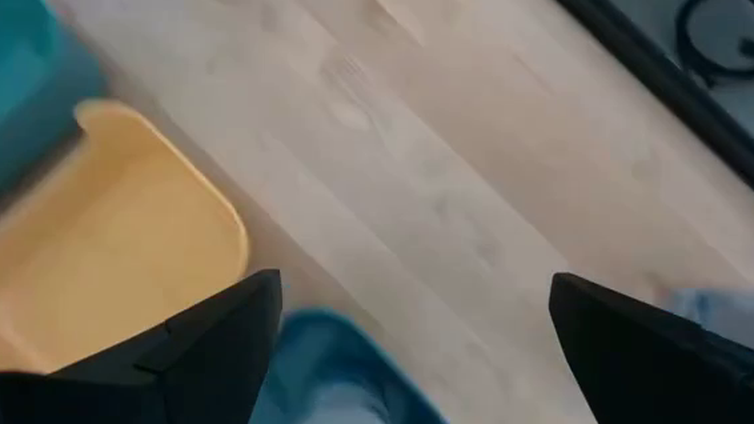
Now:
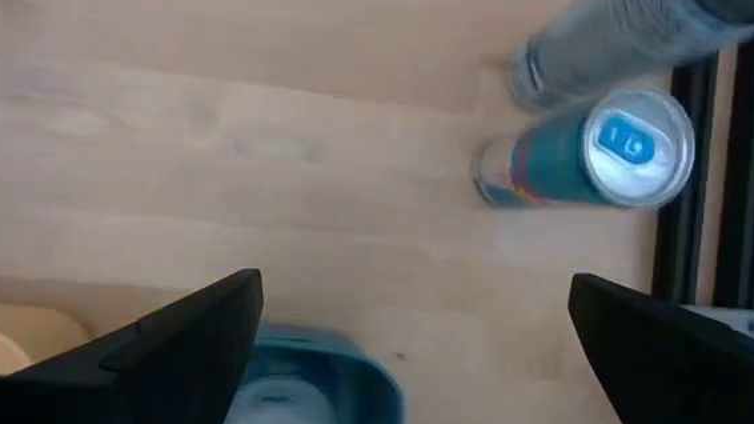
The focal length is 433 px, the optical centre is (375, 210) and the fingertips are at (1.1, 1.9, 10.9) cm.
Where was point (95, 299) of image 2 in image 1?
[272, 234]
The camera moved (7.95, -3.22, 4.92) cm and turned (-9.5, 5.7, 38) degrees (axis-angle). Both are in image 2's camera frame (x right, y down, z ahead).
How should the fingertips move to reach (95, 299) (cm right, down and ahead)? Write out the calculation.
Same point in image 1: (272, 234)
Lens distortion: small
With the camera's turn undone = (272, 234) rotated by (9.5, -5.7, -38) degrees = (244, 240)
Parallax in x = 244 - 95 = 149 px
Pixels from centre = 244 - 375 = -131 px
Depth = (focal length * move right - pixels from centre * move ahead) / parallax = (433 * 7.95 - (-131) * 4.92) / 149 = (3442.35 - (-644.52)) / 149 = 4086.87 / 149 = 27.4 cm
Right of the camera ~ -18.0 cm
Down from the camera ~ 5.7 cm
From the fingertips = (right, down, depth) - fingertips = (-18.0, 5.7, 27.4) - (1.1, 1.9, 10.9) = (-19.1, 3.8, 16.5) cm
Between the fingers? no
